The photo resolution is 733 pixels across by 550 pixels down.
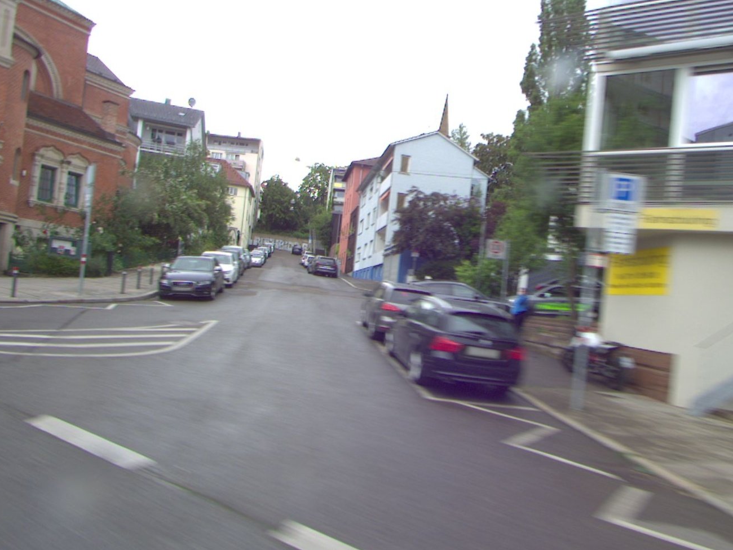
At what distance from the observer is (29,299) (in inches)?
593

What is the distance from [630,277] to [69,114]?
95.0ft

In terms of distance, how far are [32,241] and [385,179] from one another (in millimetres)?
27820

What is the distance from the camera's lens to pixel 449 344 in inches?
335

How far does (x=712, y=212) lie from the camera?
9396mm

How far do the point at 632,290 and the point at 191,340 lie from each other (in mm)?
8865

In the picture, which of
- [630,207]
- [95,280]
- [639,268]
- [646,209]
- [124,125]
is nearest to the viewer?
[630,207]

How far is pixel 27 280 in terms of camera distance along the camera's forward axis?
2054 centimetres

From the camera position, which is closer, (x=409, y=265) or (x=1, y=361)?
(x=1, y=361)

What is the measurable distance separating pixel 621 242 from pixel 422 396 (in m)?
3.92

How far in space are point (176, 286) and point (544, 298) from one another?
12919 millimetres

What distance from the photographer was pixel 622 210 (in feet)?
27.9

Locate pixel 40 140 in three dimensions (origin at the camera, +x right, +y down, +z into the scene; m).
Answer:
(-14.83, -5.90, 27.10)

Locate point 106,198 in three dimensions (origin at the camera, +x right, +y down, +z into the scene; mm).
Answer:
(-11225, -3177, 25351)

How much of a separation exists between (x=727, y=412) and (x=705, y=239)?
2.97m

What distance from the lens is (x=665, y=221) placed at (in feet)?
32.0

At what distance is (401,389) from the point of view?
28.1 ft

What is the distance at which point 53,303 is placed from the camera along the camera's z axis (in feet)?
49.8

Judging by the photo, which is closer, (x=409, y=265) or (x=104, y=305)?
(x=104, y=305)

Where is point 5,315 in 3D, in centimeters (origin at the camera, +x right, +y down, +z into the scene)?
(-715, 79, 1171)

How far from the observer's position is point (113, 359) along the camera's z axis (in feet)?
26.7

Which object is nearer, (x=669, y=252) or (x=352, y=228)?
(x=669, y=252)

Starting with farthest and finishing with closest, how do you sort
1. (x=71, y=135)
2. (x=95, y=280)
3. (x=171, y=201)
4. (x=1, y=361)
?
(x=171, y=201)
(x=71, y=135)
(x=95, y=280)
(x=1, y=361)
